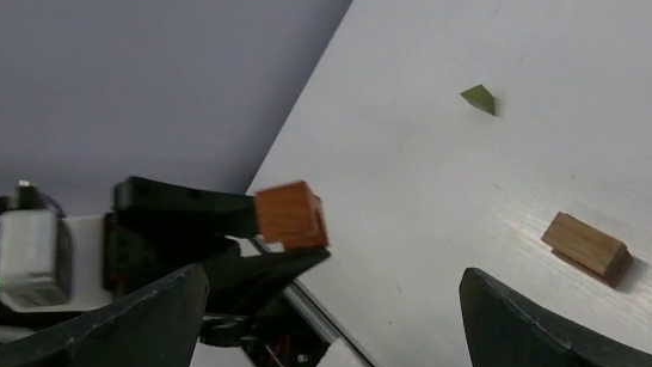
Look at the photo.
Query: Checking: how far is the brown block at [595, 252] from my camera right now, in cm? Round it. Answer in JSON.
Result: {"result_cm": 38}
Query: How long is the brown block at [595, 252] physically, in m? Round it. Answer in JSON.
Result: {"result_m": 0.07}
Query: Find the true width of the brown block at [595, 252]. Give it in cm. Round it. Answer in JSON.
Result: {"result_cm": 3}
